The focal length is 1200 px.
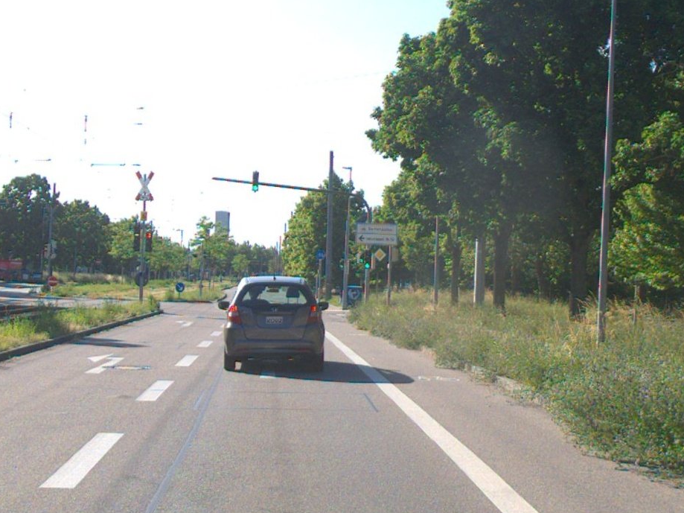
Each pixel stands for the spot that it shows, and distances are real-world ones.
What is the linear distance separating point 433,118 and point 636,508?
2784 centimetres

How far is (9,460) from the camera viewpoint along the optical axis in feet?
31.5

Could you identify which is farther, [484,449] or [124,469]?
[484,449]

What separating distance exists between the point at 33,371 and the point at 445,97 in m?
20.1

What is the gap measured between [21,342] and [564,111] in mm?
16461

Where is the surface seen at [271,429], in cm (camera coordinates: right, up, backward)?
(-71, -165, -1200)

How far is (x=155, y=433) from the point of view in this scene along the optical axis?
11554mm

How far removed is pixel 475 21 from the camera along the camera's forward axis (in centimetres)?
3163

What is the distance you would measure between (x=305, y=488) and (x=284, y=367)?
39.6 ft

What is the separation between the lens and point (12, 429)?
11540 mm

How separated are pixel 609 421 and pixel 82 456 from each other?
452 centimetres

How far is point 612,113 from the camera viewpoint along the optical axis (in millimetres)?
30540

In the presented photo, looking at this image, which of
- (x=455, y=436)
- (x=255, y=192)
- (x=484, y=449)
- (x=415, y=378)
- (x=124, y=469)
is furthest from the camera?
(x=255, y=192)

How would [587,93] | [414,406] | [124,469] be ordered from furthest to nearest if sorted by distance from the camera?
1. [587,93]
2. [414,406]
3. [124,469]

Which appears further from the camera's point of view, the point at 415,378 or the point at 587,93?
the point at 587,93

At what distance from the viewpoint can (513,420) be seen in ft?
43.2

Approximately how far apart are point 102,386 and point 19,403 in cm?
251

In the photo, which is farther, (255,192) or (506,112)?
(255,192)

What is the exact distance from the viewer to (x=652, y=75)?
31.6 meters

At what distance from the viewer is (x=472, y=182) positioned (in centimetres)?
3487

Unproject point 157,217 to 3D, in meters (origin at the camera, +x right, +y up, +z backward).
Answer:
(-8.00, 1.61, -51.82)

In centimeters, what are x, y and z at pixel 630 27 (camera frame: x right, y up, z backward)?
(747, 566, -3144)

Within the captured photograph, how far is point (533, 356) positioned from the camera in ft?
50.9
